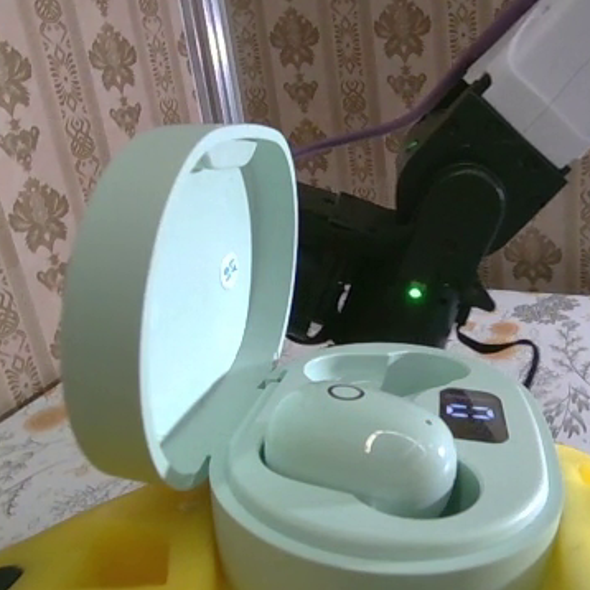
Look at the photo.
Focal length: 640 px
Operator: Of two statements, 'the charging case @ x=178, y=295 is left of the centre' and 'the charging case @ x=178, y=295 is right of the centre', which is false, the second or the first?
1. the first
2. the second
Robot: 2
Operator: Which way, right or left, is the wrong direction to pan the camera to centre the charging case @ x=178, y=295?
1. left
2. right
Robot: 2
